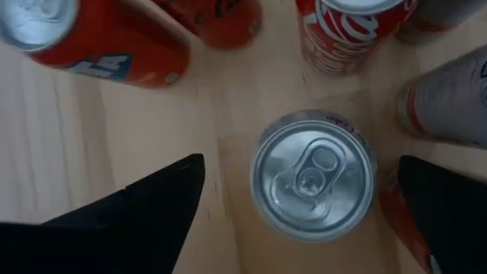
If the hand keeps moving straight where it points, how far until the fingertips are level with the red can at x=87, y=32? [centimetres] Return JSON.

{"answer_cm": 6.4}

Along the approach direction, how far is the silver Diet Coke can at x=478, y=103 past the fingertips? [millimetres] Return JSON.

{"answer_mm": 19}

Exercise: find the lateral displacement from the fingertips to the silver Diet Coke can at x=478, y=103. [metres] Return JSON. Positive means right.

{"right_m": 0.076}

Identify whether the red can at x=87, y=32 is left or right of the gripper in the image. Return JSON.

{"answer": "left"}

